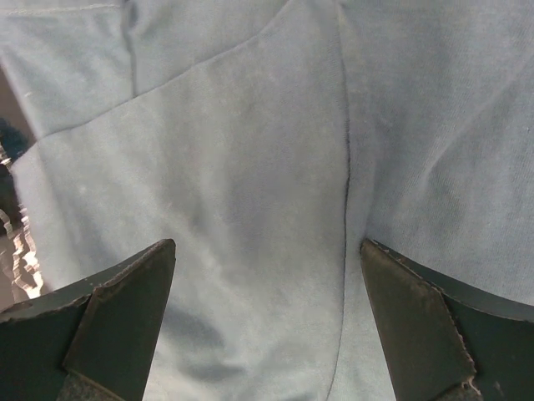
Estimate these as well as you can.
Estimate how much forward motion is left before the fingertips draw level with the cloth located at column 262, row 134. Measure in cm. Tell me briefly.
Approx. 4.5 cm.
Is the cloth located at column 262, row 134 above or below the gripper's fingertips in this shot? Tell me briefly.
The cloth located at column 262, row 134 appears above the gripper's fingertips in the shot.
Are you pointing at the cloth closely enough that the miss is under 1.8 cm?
No
